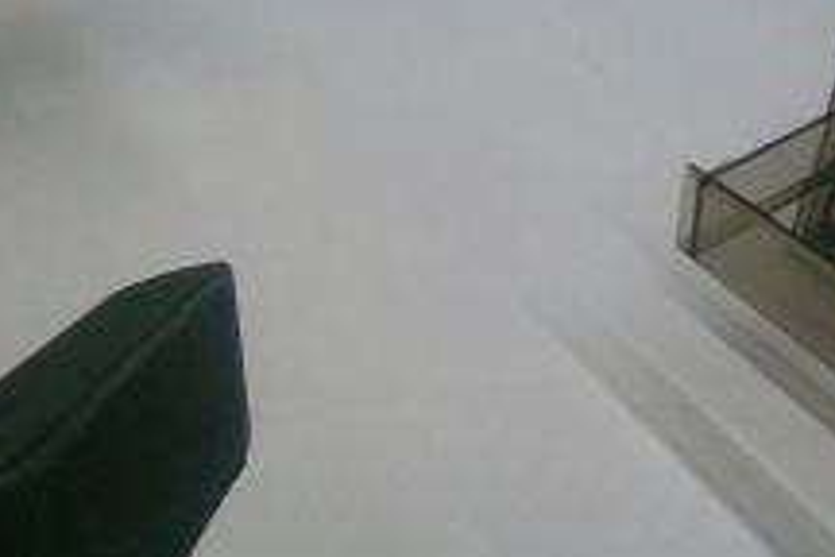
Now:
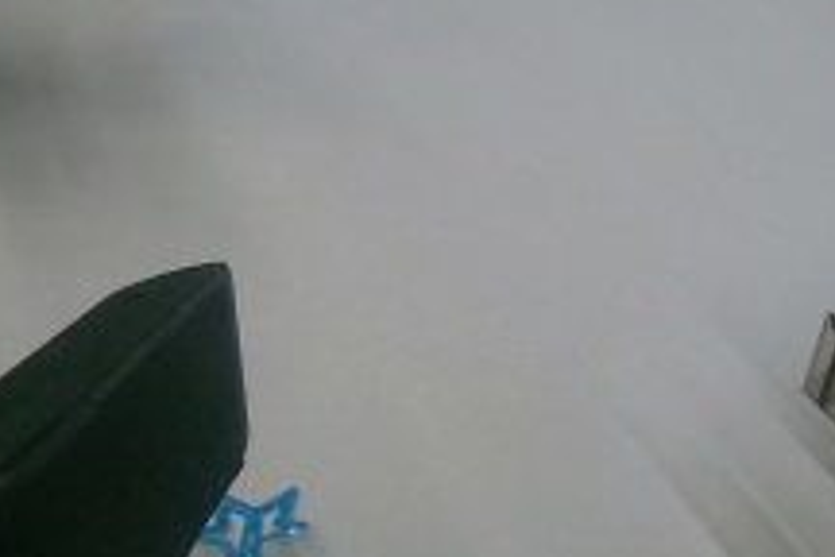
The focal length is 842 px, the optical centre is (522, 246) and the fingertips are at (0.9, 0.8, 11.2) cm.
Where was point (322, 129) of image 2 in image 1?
[236, 83]
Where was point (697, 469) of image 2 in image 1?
[591, 334]
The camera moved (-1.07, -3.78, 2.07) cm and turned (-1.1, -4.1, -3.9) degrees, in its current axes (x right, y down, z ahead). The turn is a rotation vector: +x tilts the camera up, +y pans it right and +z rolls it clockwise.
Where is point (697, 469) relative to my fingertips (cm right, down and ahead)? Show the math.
In image 1: (591, 334)
Lens distortion: small
Without the rotation = (591, 334) rotated by (1.1, 4.1, 3.9) degrees = (646, 325)
Parallax in y = 325 − 469 = -144 px
Pixels from centre = 325 − 246 = 79 px
Depth = (focal length × move down − pixels from centre × move ahead) ÷ parallax = (842 × (-3.78) − 79 × 2.07) ÷ (-144) = (-3182.76 − 163.53) ÷ (-144) = -3346.29 ÷ (-144) = 23.2 cm
Right of the camera = (x − centre x) × depth ÷ focal length = (697 − 522) × 23.2 ÷ 842 = 4.8 cm
Down from the camera = (y − centre y) × depth ÷ focal length = (469 − 246) × 23.2 ÷ 842 = 6.1 cm
From the fingertips = (right, down, depth) − fingertips = (4.8, 6.1, 23.2) − (0.9, 0.8, 11.2) = (3.9, 5.3, 12.0) cm
Between the fingers? no
